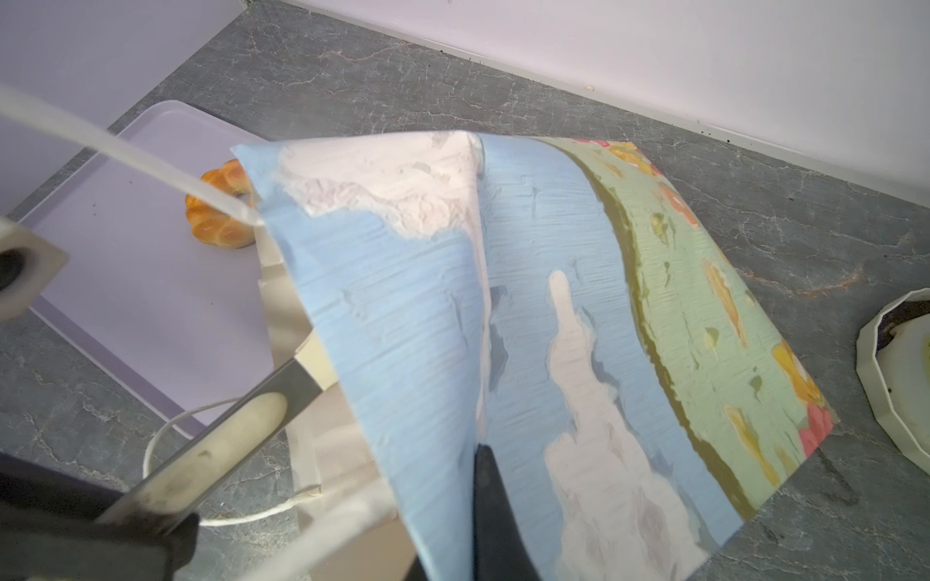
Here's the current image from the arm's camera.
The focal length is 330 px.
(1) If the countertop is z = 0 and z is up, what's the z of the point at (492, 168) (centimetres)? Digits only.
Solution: 21.4
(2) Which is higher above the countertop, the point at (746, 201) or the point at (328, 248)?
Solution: point at (328, 248)
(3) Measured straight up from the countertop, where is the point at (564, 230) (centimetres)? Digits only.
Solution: 19.3
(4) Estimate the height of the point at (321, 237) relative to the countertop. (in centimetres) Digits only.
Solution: 23.7
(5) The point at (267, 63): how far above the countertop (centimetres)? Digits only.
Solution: 0.0
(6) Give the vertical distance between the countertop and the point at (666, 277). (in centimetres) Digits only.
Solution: 17.2
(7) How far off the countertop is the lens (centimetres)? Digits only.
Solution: 30.2
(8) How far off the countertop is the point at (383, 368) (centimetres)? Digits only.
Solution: 23.3
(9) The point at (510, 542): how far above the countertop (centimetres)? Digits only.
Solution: 23.4
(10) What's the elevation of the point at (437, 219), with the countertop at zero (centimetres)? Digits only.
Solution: 23.0
